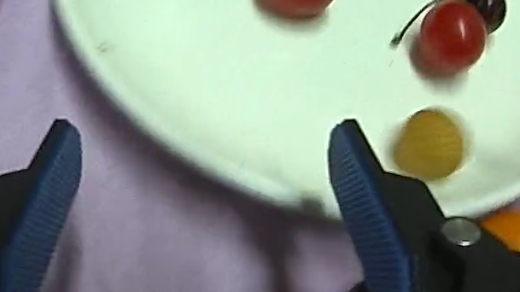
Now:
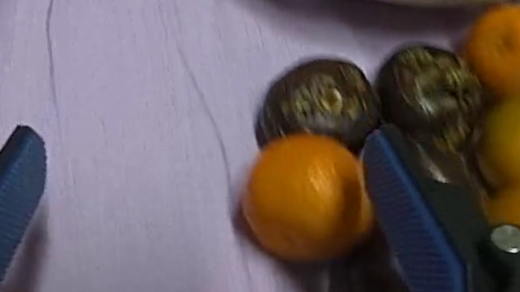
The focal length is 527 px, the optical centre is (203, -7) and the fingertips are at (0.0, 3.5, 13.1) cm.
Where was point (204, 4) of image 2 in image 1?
[129, 209]
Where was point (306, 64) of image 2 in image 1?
out of view
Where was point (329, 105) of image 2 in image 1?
out of view
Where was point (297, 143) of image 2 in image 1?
out of view
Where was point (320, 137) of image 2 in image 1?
out of view
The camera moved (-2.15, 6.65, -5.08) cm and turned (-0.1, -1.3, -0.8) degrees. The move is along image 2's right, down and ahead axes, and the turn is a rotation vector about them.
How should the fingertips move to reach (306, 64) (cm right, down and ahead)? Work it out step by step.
Same point in image 1: out of view, so can't triangulate
Depth by eye ≈ 17.3 cm
Right of the camera = (x - centre x) * depth / focal length = (306 - 203) * 17.3 / 527 = 3.4 cm
Down from the camera = (y - centre y) * depth / focal length = (64 - (-7)) * 17.3 / 527 = 2.3 cm
From the fingertips = (right, down, depth) - fingertips = (3.4, 2.3, 17.3) - (0.0, 3.5, 13.1) = (3.4, -1.2, 4.2) cm
Would the fingertips close on that exact spot? no
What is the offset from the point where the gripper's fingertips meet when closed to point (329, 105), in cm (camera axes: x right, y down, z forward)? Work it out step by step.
Same point in image 1: out of view, so can't triangulate
Depth by eye ≈ 16.1 cm
Right of the camera ≈ 4.0 cm
Down from the camera ≈ 3.5 cm
From the fingertips = (right, down, depth) - fingertips = (4.0, 3.5, 16.1) - (0.0, 3.5, 13.1) = (4.0, 0.0, 3.0) cm
Would the fingertips close on that exact spot? no
